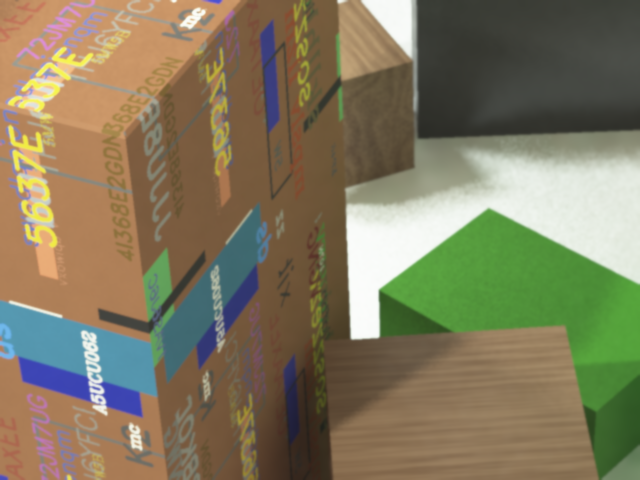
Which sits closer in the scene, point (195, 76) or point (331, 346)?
point (195, 76)

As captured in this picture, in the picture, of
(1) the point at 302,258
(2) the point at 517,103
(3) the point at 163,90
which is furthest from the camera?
(2) the point at 517,103

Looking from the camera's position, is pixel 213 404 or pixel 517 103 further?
pixel 517 103

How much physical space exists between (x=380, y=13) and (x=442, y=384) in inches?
10.26

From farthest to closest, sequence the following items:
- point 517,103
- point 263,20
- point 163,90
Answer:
point 517,103 > point 263,20 > point 163,90

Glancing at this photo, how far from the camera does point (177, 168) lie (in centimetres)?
39.2

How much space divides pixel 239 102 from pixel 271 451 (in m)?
0.102

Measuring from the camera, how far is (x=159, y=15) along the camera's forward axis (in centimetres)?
40.0

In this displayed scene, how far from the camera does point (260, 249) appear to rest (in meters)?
0.442

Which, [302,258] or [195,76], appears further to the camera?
[302,258]

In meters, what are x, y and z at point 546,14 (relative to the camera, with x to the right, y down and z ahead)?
(0.069, -0.069, 0.617)

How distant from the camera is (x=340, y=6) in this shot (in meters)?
0.634

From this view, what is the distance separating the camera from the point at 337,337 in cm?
50.2

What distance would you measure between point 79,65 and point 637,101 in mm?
291

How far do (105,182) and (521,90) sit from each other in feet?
0.917

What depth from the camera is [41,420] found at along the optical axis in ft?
1.413

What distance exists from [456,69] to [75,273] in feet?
0.842

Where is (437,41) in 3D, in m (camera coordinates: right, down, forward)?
(0.036, -0.061, 0.623)

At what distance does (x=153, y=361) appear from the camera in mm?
403

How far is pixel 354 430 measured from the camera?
46.0cm

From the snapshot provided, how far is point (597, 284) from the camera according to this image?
54.4 centimetres

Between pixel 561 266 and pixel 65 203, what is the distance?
20.1cm

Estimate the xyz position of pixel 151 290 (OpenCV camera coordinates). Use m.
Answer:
(-0.033, 0.010, 0.395)
